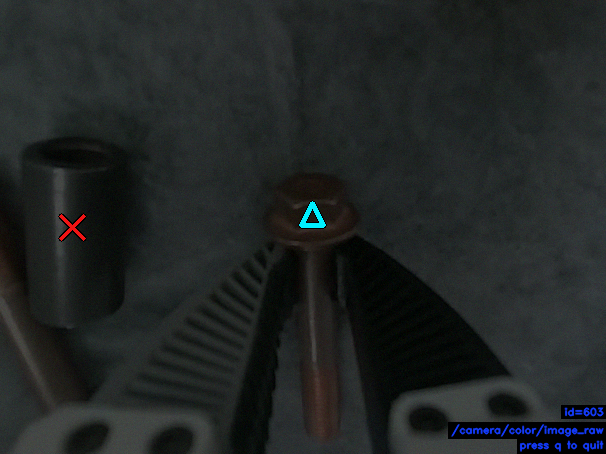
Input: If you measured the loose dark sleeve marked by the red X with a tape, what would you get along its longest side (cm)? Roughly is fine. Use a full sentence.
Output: Taking its longest dimension, the loose dark sleeve marked by the red X measures about 4 cm.
